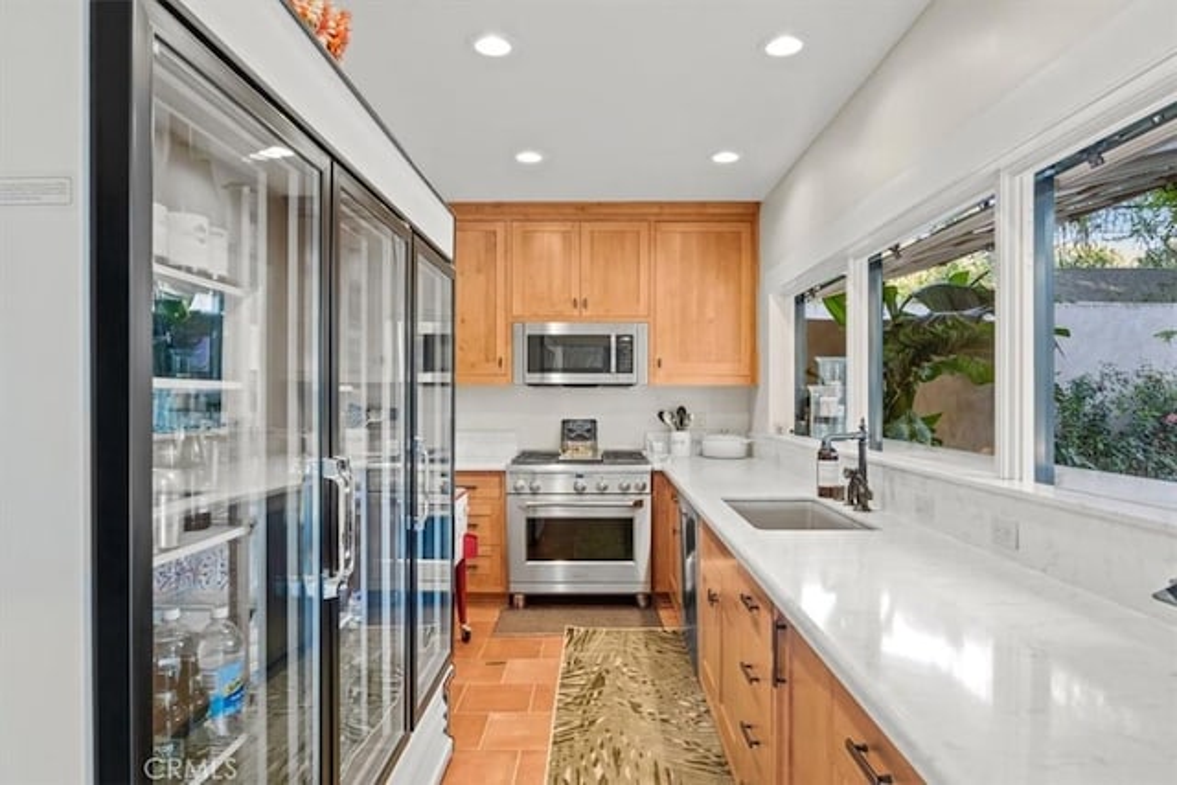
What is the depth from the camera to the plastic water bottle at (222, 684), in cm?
131.0
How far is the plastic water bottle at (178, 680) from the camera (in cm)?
121.2
